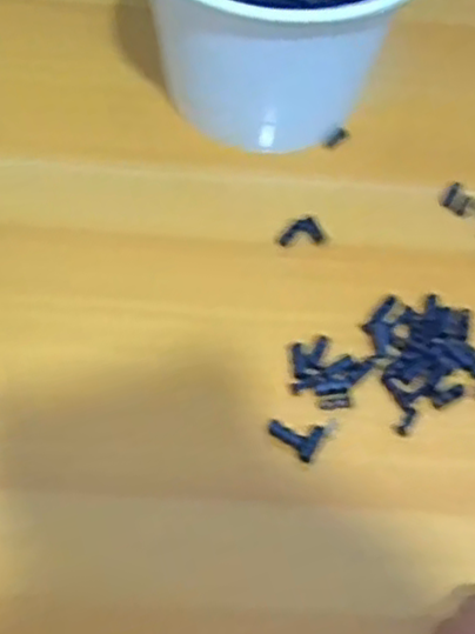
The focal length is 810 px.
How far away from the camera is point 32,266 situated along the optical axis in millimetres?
433

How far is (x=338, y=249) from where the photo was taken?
1.497ft

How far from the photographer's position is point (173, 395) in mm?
395

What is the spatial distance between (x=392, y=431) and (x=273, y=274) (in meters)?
0.109

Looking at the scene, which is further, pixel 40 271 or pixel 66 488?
pixel 40 271

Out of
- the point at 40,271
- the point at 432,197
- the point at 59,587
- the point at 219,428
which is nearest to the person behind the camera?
the point at 59,587

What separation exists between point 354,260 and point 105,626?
9.06 inches

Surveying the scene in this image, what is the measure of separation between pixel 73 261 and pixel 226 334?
9.4 cm

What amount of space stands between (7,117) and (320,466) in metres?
0.307

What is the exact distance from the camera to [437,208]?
0.479m

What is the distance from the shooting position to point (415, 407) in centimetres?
40.3

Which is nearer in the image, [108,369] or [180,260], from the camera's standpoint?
[108,369]

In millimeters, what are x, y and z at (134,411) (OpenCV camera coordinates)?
(-49, 45, 387)

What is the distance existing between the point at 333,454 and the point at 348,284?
10.4cm

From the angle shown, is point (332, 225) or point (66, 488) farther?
point (332, 225)

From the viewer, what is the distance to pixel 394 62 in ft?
1.819

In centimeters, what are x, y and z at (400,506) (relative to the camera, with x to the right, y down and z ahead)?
(7.4, 8.6, 37.0)

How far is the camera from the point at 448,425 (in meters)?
0.399

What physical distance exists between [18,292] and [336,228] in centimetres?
18.0

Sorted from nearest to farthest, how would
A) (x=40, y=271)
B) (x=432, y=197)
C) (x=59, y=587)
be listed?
1. (x=59, y=587)
2. (x=40, y=271)
3. (x=432, y=197)

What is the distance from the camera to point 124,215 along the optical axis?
0.465 metres

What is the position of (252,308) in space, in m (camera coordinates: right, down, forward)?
(0.008, -0.004, 0.430)

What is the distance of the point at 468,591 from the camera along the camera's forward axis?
0.353 metres
